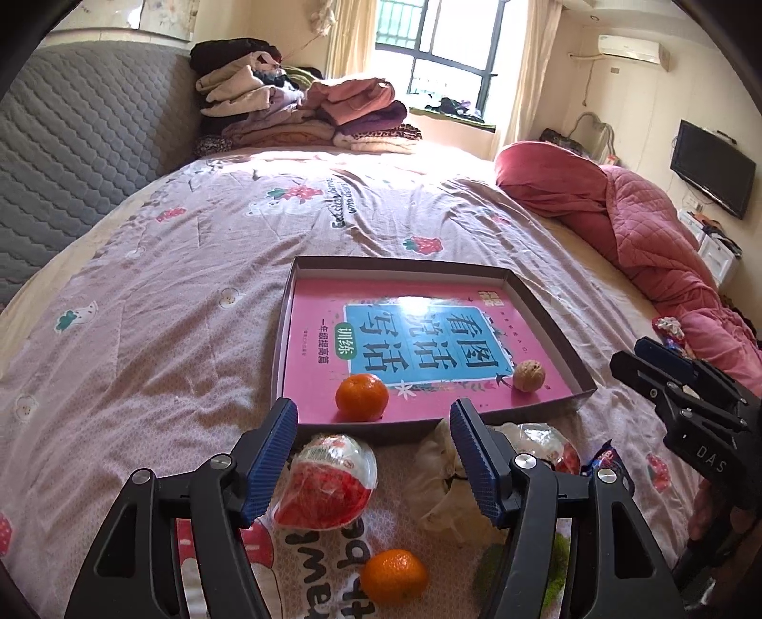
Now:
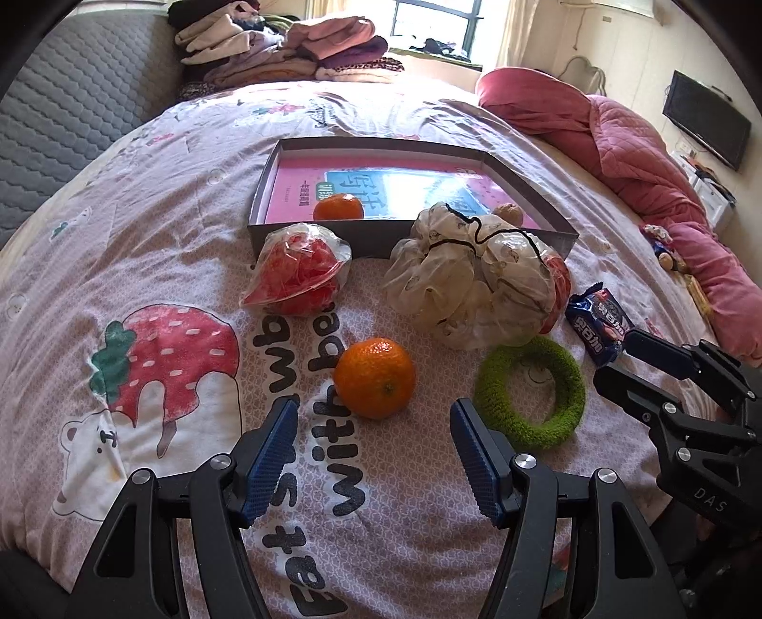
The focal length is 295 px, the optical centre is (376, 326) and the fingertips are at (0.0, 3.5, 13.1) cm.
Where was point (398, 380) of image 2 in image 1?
[415, 587]
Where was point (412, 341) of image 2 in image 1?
[428, 545]
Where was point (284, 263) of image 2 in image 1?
[317, 503]
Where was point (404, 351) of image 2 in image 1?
[420, 565]
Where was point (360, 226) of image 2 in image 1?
[384, 426]
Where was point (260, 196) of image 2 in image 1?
[278, 351]
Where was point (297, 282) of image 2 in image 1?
[329, 518]
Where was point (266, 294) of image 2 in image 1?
[300, 522]
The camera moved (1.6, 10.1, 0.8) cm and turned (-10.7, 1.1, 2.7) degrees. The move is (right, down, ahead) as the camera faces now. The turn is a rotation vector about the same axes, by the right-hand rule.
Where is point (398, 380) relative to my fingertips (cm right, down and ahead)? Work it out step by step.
Same point in image 1: (415, 587)
Lens distortion: too large to triangulate
Depth ≈ 13.9 cm
Right of the camera = (x - centre x) * depth / focal length = (398 - 376) * 13.9 / 295 = 1.0 cm
Down from the camera = (y - centre y) * depth / focal length = (380 - 326) * 13.9 / 295 = 2.5 cm
From the fingertips = (right, down, depth) - fingertips = (1.0, 2.5, 13.9) - (0.0, 3.5, 13.1) = (1.0, -1.0, 0.8) cm
If I closed now, would that point be between the fingertips? maybe
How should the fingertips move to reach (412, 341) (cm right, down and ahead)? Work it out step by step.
Same point in image 1: (428, 545)
Lens distortion: too large to triangulate
Depth ≈ 17.5 cm
Right of the camera = (x - centre x) * depth / focal length = (412 - 376) * 17.5 / 295 = 2.1 cm
Down from the camera = (y - centre y) * depth / focal length = (341 - 326) * 17.5 / 295 = 0.9 cm
From the fingertips = (right, down, depth) - fingertips = (2.1, 0.9, 17.5) - (0.0, 3.5, 13.1) = (2.1, -2.6, 4.4) cm
If I closed now, would that point be between the fingertips? no
